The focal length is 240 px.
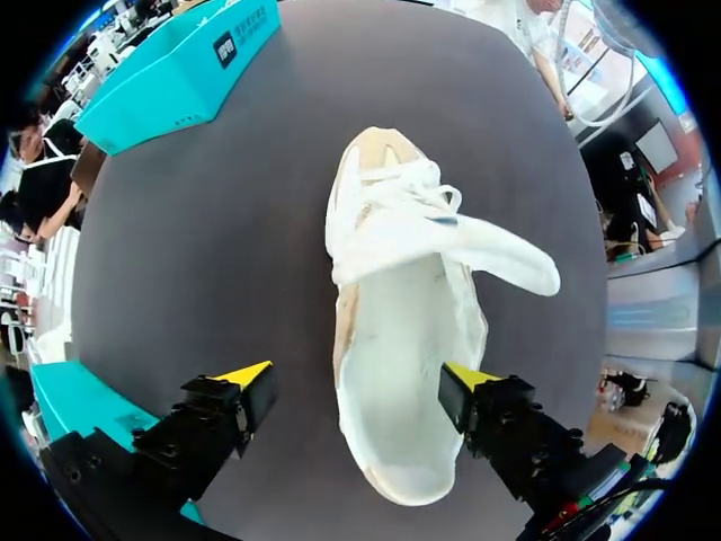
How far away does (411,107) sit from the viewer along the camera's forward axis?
251 millimetres

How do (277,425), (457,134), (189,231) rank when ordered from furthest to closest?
(457,134) → (189,231) → (277,425)

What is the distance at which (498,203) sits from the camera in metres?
0.237

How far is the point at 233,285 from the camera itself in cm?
21.3

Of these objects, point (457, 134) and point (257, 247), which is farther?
point (457, 134)

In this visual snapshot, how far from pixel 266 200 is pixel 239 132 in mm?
120

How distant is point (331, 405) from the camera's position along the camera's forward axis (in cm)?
20.1

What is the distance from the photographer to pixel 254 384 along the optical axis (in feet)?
0.268

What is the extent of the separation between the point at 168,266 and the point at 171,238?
34 mm

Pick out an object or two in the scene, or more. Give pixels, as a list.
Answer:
- white shoe (407, 337)
- tongue (496, 255)

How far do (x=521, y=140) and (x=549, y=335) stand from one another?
0.925ft

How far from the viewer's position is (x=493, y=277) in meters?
0.224

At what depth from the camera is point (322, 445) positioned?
194mm

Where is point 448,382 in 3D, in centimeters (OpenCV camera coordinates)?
(3.8, 4.5, 8.9)

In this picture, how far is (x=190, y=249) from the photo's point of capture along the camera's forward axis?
8.46 inches

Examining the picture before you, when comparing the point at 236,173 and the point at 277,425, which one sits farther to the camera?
the point at 236,173

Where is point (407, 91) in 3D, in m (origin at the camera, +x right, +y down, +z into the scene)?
(0.068, -0.257, 0.255)

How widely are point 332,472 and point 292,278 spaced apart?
21.2 cm
